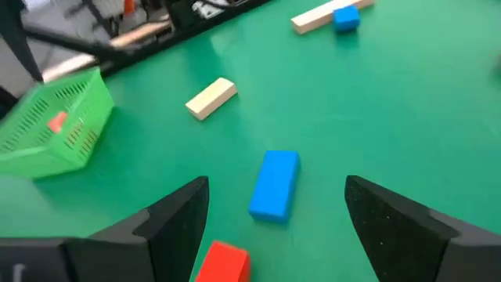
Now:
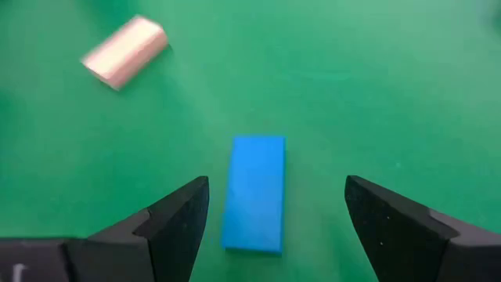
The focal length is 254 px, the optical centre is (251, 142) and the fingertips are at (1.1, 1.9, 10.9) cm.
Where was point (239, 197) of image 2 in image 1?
[261, 187]
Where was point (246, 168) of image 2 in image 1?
[268, 170]
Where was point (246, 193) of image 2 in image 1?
[267, 185]
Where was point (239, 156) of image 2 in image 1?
[265, 163]
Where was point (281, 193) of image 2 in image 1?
[288, 186]
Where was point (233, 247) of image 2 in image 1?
[254, 211]
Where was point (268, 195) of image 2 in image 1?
[280, 186]
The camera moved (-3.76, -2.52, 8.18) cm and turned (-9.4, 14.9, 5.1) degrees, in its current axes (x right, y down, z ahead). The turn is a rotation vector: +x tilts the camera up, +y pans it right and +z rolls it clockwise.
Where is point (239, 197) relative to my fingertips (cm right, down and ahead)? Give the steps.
Match in image 1: (261, 187)
Lens distortion: small
Corrected for the turn = (261, 187) rotated by (9.4, -14.9, -5.1) degrees = (196, 147)
Parallax in y = 147 − 197 = -50 px
Pixels from centre = 147 − 142 = 5 px
Depth = (focal length × move down − pixels from centre × move ahead) / parallax = (254 × (-2.52) − 5 × 8.18) / (-50) = (-640.08 − 40.9) / (-50) = -680.98 / (-50) = 13.6 cm
Right of the camera = (x − centre x) × depth / focal length = (239 − 251) × 13.6 / 254 = -0.6 cm
Down from the camera = (y − centre y) × depth / focal length = (197 − 142) × 13.6 / 254 = 2.9 cm
From the fingertips = (right, down, depth) − fingertips = (-0.6, 2.9, 13.6) − (1.1, 1.9, 10.9) = (-1.7, 1.0, 2.7) cm
Between the fingers? no
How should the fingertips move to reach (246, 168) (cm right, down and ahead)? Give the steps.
Match in image 1: (268, 170)
Lens distortion: small
Corrected for the turn = (268, 170) rotated by (9.4, -14.9, -5.1) degrees = (202, 129)
Parallax in x = 202 − 246 = -44 px
Pixels from centre = 202 − 251 = -49 px
Depth = (focal length × move right − pixels from centre × move ahead) / parallax = (254 × (-3.76) − (-49) × 8.18) / (-44) = (-955.04 − (-400.82)) / (-44) = -554.22 / (-44) = 12.6 cm
Right of the camera = (x − centre x) × depth / focal length = (246 − 251) × 12.6 / 254 = -0.2 cm
Down from the camera = (y − centre y) × depth / focal length = (168 − 142) × 12.6 / 254 = 1.3 cm
From the fingertips = (right, down, depth) − fingertips = (-0.2, 1.3, 12.6) − (1.1, 1.9, 10.9) = (-1.3, -0.6, 1.7) cm
Between the fingers? no
